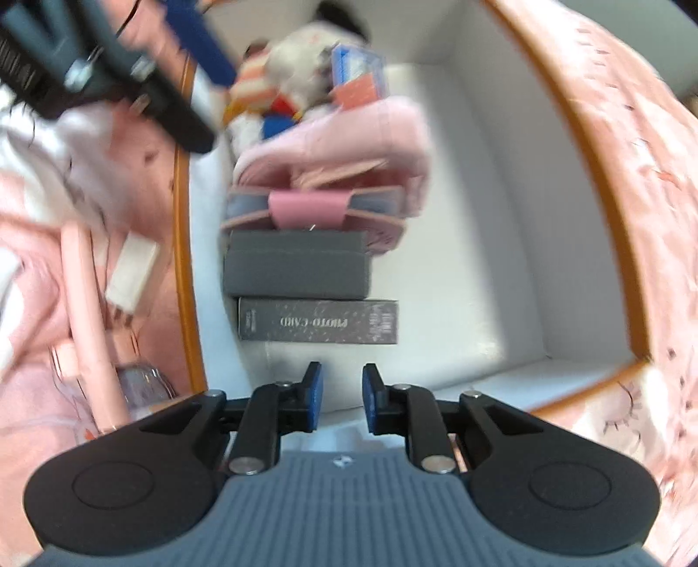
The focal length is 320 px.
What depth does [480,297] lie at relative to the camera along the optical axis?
280 millimetres

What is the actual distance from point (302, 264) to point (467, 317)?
170mm

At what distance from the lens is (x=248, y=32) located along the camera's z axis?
0.204m

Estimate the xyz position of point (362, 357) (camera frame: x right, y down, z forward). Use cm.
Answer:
(1.6, 5.4, 26.7)

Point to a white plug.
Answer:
(131, 271)

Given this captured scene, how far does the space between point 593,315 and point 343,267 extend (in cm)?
18.2

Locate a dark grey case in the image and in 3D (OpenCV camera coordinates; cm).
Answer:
(296, 266), at (-2.6, -1.4, 18.0)

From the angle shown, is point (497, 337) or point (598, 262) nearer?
point (598, 262)

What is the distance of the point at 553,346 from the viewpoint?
23.5 centimetres

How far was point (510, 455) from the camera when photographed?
0.055 metres

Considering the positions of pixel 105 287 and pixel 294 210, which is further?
pixel 105 287

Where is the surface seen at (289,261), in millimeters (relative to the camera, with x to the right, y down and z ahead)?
(-30, -17, 180)

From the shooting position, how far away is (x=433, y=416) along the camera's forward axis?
82 mm

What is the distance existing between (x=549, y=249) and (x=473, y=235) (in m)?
0.083

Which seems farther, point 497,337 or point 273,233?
point 497,337

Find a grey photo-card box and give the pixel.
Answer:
(318, 321)

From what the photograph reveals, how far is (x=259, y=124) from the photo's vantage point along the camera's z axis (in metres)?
0.199

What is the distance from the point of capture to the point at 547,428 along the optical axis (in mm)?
64

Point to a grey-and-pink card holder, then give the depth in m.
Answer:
[305,210], 0.174 m

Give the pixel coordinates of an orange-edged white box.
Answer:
(584, 131)

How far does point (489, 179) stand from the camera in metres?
0.277

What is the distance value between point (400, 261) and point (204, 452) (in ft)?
0.798

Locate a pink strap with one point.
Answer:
[85, 314]
